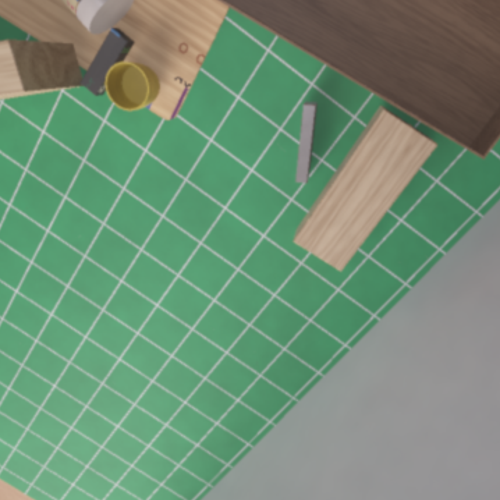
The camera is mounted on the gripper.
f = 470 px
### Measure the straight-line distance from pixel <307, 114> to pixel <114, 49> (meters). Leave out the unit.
0.188

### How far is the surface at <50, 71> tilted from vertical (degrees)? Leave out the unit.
0

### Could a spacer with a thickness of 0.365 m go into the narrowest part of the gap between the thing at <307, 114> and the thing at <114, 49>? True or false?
false

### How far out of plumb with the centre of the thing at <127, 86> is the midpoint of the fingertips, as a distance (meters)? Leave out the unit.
0.203

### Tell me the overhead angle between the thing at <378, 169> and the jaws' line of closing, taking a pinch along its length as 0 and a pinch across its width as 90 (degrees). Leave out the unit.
58

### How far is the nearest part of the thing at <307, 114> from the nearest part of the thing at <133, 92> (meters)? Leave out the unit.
0.140

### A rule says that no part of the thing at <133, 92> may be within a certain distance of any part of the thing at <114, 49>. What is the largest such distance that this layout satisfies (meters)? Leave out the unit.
0.005

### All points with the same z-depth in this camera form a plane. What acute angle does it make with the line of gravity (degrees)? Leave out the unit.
66

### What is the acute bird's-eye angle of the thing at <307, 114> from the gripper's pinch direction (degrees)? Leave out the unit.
85

